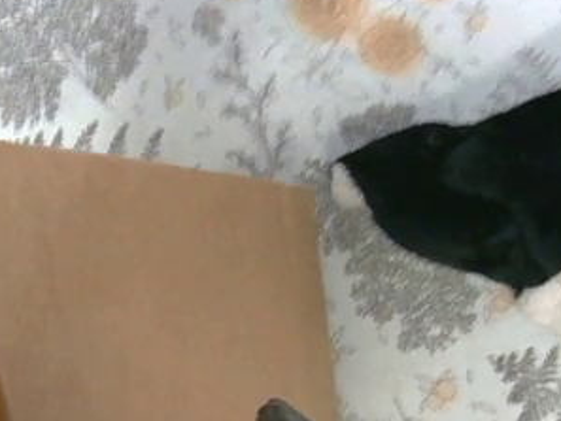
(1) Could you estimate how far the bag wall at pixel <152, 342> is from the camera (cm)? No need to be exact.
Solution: It's roughly 19 cm from the lens.
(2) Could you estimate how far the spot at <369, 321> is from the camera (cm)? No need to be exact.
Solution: It's roughly 44 cm from the lens.
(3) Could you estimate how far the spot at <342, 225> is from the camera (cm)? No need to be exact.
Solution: It's roughly 45 cm from the lens.
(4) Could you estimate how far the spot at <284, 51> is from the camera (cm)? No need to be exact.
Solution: It's roughly 46 cm from the lens.
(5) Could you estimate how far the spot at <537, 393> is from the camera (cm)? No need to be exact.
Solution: It's roughly 44 cm from the lens.
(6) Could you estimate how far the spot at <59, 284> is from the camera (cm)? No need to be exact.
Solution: It's roughly 15 cm from the lens.
